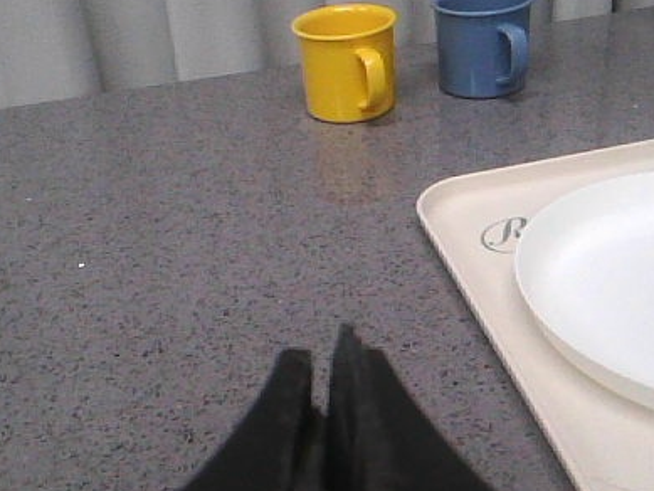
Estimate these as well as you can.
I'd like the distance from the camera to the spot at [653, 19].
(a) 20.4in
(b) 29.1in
b
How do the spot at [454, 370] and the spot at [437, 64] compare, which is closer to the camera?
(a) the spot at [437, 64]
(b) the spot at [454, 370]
b
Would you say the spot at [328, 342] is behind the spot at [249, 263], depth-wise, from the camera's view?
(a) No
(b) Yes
a
